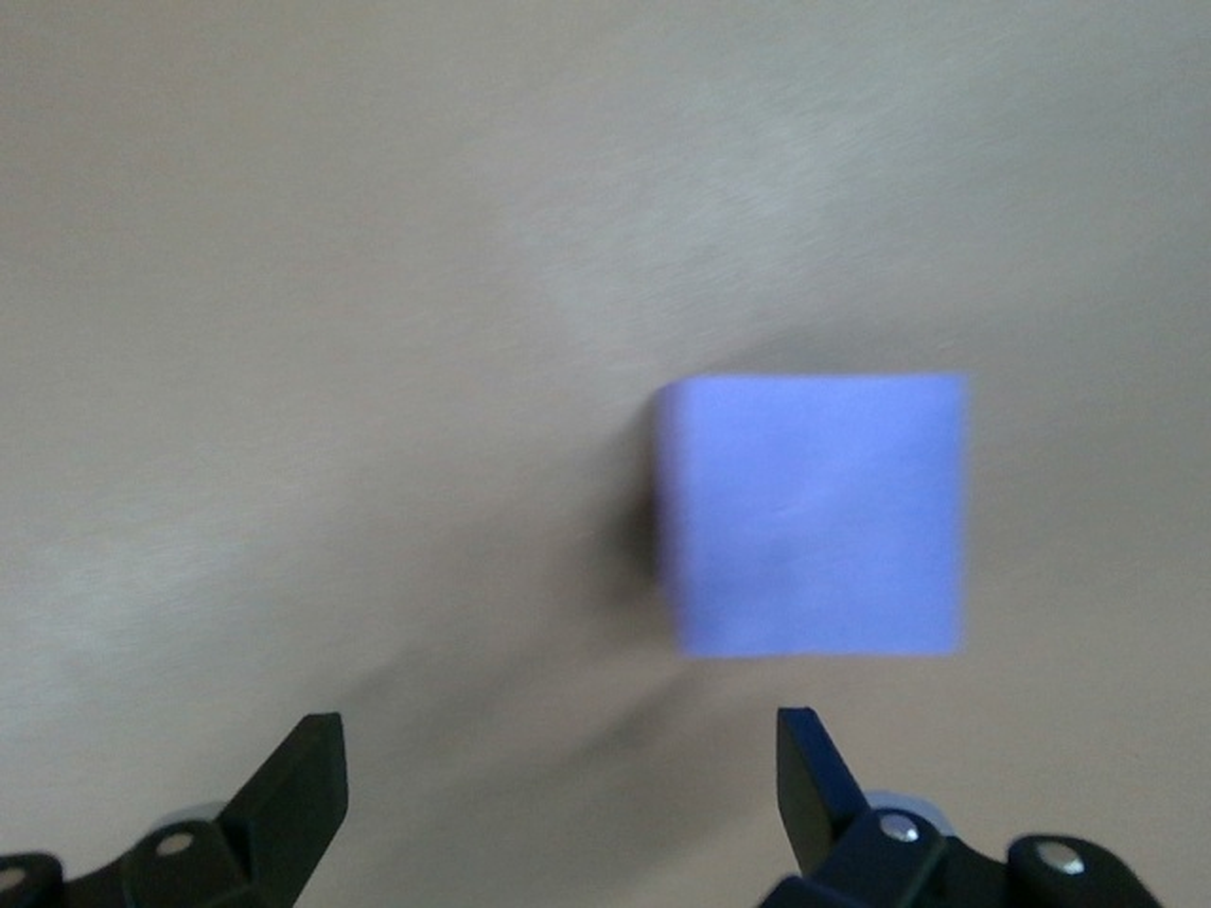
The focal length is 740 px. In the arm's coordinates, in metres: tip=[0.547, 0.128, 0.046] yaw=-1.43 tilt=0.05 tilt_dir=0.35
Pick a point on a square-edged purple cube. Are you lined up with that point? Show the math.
Square-edged purple cube: at (816, 513)
Where the gripper would land: (572, 652)
Error right in the image: about 0.052 m
Error up in the image: about 0.048 m
Image right, in the arm's axes = (cos(yaw), sin(yaw)) = (cos(-1.43), sin(-1.43)) = (0.140, -0.990)
Image up, in the arm's axes = (-sin(yaw), cos(yaw)) = (0.990, 0.140)
Move = error right * image right + error up * image up = 0.052 * (0.140, -0.990) + 0.048 * (0.990, 0.140) = (0.055, -0.045) m
Target = tip + move = (0.547, 0.128) + (0.055, -0.045) = (0.602, 0.083) m
Distance to move = sqrt(0.055^2 + (-0.045)^2) = 0.071 m
Lined up (within 0.02 m)? 0.071 >= 0.02, so no
